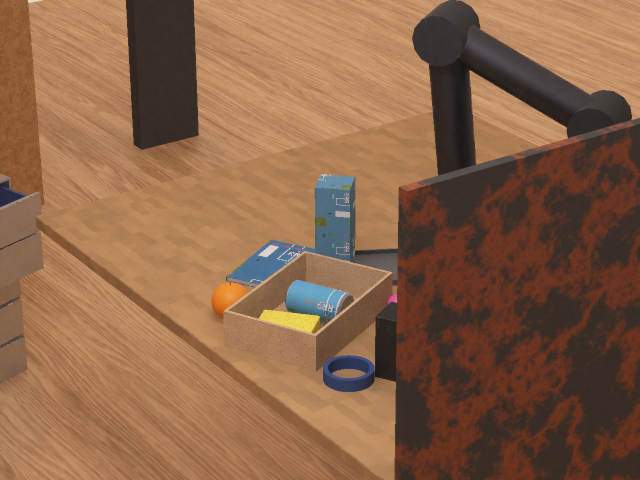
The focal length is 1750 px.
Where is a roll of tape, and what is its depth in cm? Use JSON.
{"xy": [348, 382], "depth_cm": 314.3}
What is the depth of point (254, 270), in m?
3.58
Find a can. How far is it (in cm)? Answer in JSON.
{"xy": [316, 300], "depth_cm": 335.8}
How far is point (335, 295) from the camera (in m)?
3.35
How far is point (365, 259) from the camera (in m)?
3.64
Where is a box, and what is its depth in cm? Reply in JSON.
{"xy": [335, 217], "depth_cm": 348.3}
